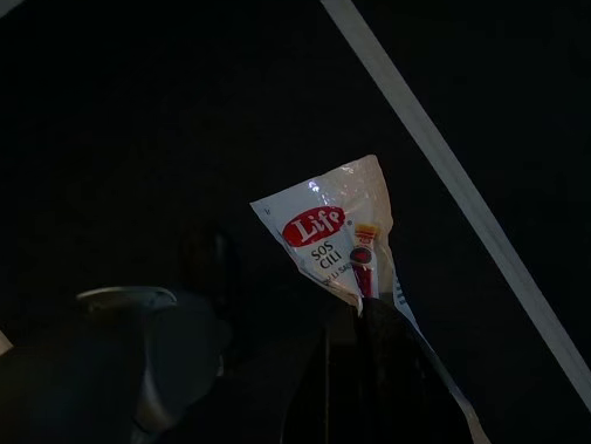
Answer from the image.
what's the real distance the surface at [537, 260] to the surface at [439, 292] 14.3 centimeters
what's the real distance the surface at [461, 57] to the surface at [530, 382] 46.5 centimeters
what's the real distance the surface at [9, 245] to the surface at [181, 134] 28.4 centimeters
